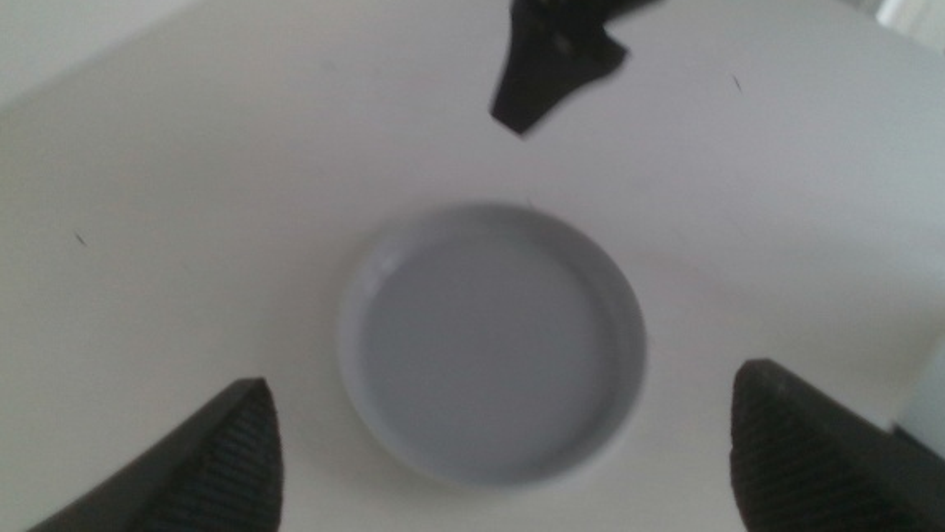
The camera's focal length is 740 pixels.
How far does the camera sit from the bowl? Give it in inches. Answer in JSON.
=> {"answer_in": 18.1}
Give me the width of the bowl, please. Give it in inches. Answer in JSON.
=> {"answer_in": 7.3}
